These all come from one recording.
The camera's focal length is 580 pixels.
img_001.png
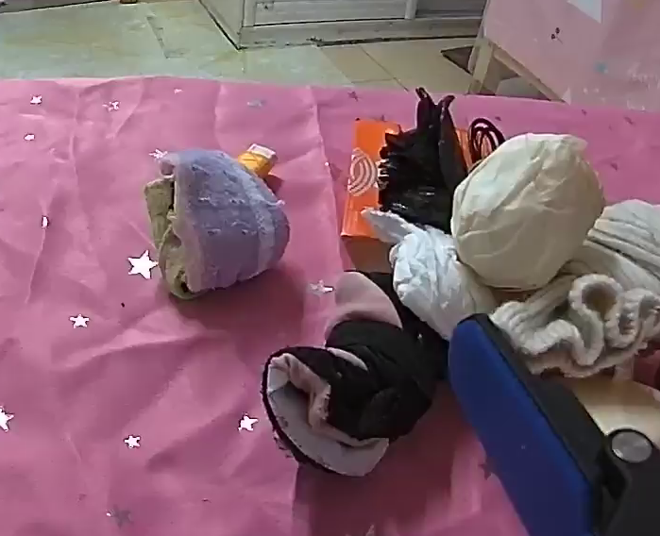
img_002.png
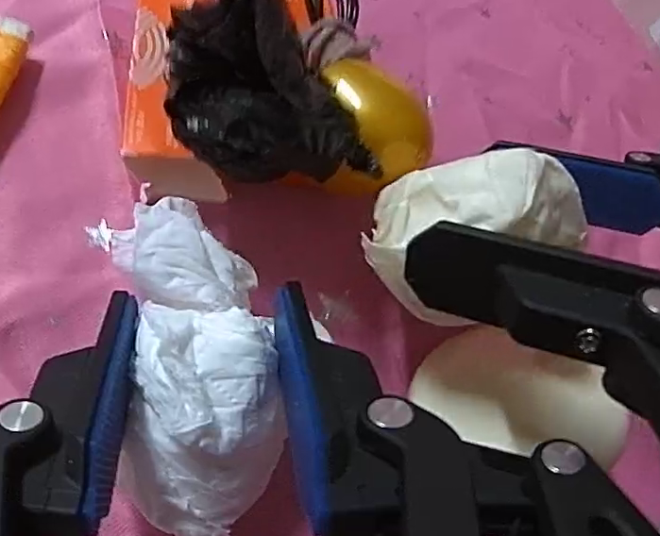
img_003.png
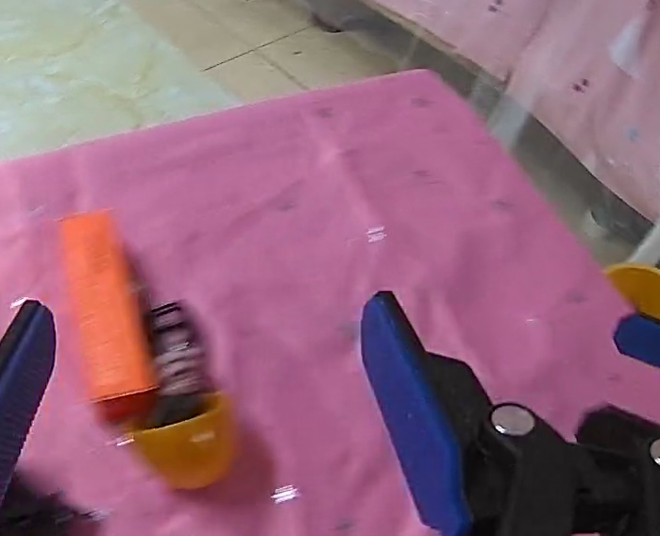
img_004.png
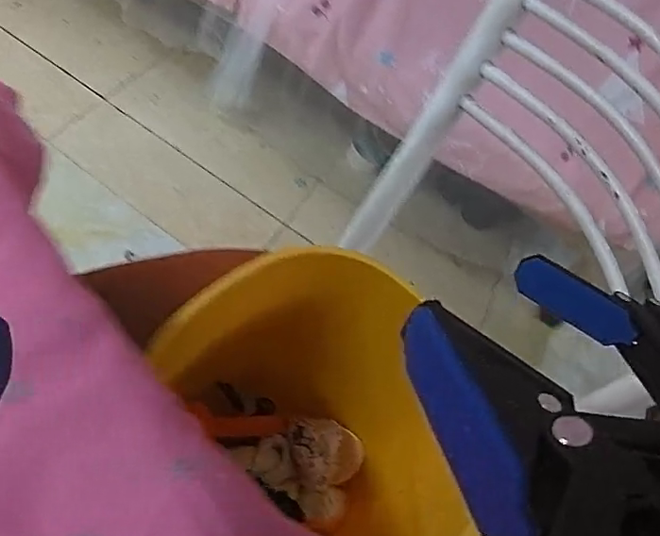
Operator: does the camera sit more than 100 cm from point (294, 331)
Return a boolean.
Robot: false
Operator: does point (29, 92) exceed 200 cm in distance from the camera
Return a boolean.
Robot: false
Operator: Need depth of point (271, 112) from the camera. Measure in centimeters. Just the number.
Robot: 126
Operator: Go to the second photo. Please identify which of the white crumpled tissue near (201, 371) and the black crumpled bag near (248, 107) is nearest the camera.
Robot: white crumpled tissue
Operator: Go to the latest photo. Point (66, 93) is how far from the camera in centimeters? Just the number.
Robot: 115
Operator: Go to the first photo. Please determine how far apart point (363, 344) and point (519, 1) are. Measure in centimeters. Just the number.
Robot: 172
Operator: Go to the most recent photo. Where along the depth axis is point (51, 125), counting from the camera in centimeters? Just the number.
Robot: 109
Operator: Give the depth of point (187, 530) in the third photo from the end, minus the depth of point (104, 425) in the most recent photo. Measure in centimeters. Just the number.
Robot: -5
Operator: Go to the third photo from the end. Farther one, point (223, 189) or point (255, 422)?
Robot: point (223, 189)
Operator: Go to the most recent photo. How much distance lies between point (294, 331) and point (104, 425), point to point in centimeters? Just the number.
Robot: 28
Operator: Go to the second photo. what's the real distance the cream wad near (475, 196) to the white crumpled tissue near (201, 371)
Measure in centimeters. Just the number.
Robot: 6
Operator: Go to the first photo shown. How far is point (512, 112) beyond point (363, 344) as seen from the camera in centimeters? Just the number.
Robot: 20
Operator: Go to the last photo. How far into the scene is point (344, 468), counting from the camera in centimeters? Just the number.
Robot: 48
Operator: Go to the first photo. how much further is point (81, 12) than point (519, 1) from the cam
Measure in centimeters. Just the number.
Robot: 50
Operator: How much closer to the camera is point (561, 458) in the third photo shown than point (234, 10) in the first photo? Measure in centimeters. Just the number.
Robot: 186
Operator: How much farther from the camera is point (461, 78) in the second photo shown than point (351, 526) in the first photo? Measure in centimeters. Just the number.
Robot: 7
